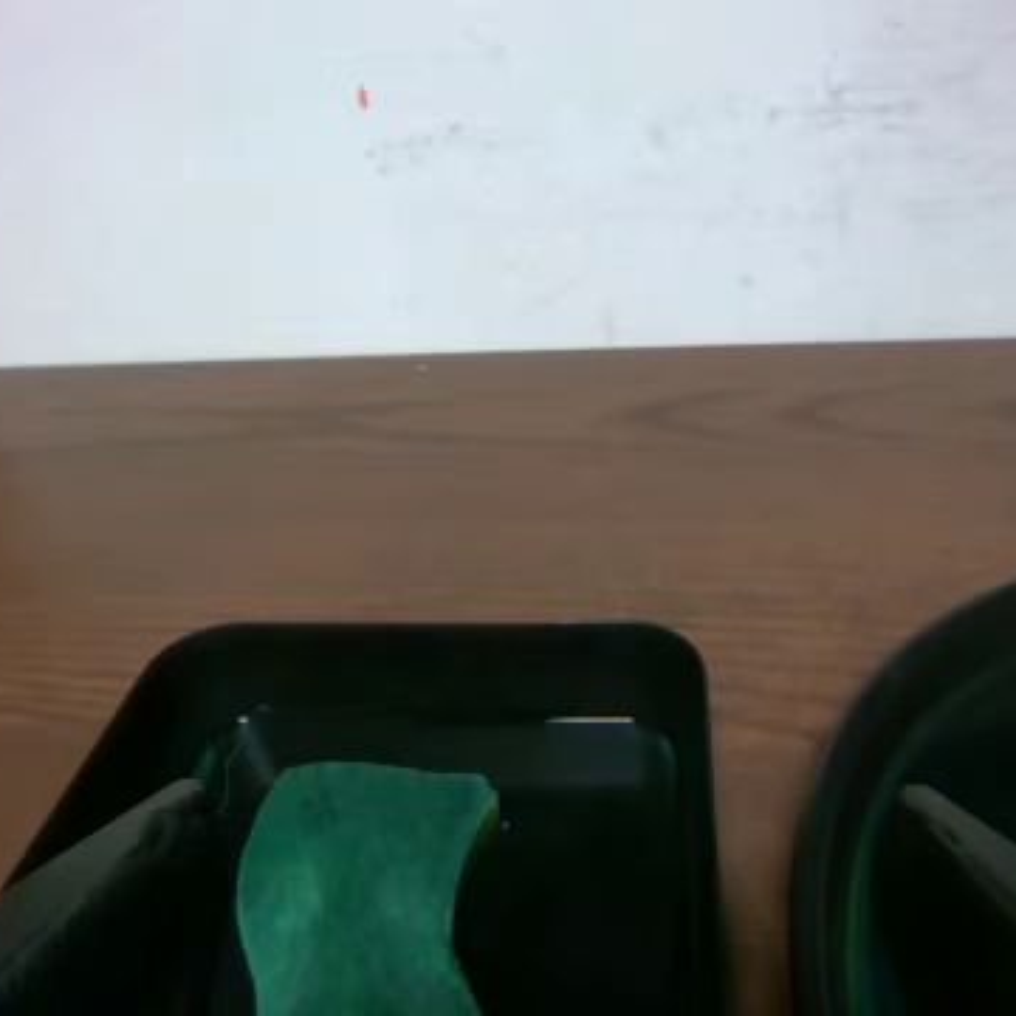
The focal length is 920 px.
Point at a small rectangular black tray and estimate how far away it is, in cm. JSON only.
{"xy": [554, 706], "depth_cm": 32.7}
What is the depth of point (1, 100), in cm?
56.8
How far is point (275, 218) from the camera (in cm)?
59.1
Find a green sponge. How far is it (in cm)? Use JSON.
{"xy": [365, 831], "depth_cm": 25.8}
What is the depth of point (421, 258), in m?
0.594
